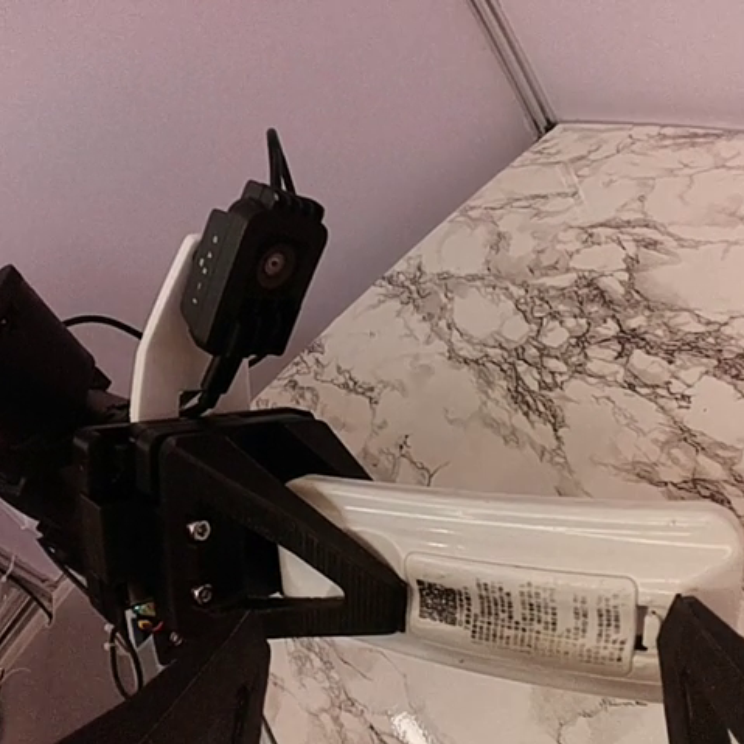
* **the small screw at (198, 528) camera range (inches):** 5.4
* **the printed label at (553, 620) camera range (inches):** 4.2
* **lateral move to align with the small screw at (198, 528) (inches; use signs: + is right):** -3.0
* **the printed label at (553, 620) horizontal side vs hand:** right
